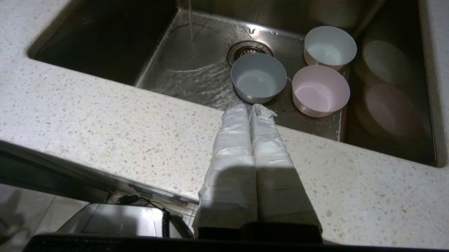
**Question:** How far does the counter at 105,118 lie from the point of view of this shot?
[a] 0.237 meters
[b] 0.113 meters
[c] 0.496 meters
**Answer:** a

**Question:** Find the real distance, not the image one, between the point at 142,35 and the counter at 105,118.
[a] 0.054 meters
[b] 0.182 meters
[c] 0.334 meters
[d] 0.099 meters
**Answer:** c

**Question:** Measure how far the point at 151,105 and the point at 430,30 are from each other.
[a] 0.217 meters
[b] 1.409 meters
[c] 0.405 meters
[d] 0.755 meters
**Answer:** c

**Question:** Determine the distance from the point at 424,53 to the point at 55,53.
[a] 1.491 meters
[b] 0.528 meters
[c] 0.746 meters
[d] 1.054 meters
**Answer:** b

